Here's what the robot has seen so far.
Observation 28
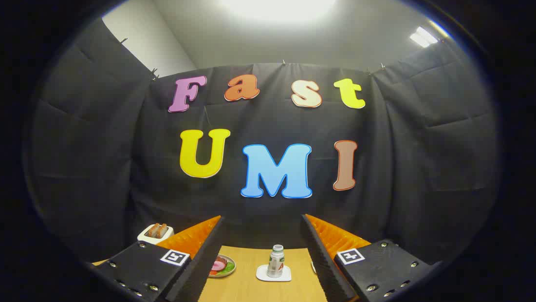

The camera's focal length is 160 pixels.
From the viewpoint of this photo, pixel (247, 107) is 83.3 cm away.
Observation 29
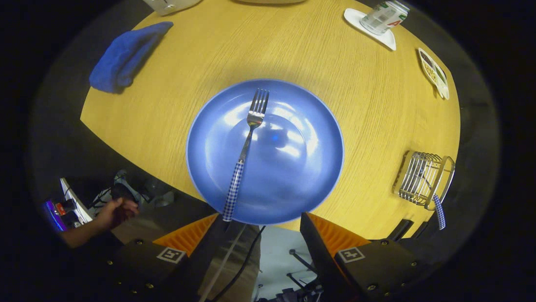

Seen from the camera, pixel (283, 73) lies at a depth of 21.9 cm.
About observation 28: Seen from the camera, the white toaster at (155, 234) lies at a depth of 48.7 cm.
